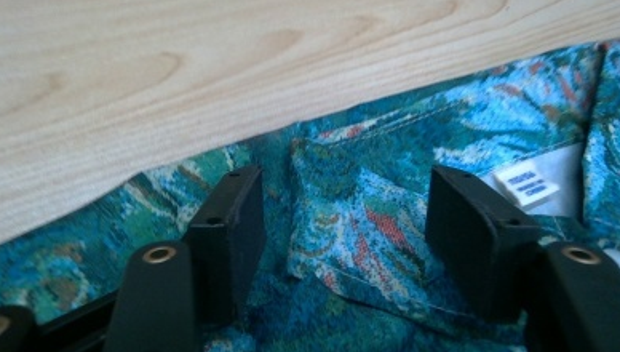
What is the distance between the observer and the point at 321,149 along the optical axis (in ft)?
0.373

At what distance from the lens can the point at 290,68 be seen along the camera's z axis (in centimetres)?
14.1

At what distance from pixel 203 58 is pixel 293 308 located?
10.3 centimetres

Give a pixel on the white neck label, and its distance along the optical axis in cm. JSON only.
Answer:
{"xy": [526, 181], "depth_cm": 11.8}

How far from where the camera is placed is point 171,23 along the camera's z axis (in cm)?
14.2

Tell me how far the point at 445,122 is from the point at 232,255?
0.290ft

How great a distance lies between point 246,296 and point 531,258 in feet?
0.190

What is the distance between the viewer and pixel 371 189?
110 mm

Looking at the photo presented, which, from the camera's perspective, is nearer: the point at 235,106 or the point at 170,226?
the point at 170,226

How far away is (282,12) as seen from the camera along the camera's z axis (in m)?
0.152

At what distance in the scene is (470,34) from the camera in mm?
163

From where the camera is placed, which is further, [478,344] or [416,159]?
[416,159]

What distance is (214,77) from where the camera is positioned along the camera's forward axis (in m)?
0.134

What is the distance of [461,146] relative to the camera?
0.119 m

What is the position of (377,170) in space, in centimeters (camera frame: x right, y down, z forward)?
(2.2, -0.2, 11.4)

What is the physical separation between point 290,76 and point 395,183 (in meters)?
0.062

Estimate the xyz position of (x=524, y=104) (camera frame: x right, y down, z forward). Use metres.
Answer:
(0.079, -0.026, 0.126)

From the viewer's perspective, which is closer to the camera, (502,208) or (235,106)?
(502,208)
